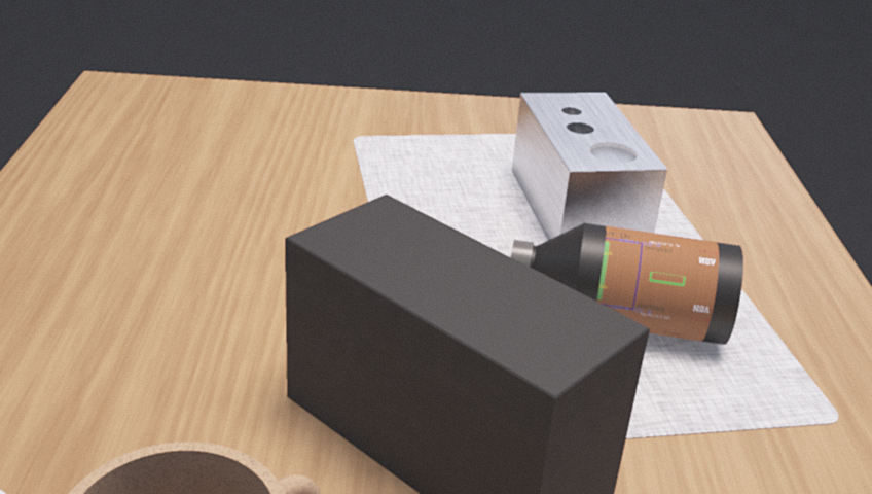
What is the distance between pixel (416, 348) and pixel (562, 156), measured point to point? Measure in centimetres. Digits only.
27.7
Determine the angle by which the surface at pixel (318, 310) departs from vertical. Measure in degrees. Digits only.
0
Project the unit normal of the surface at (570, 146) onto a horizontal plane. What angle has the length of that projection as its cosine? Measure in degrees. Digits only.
90
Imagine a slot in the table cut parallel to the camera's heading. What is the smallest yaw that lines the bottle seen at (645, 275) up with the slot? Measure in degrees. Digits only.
82
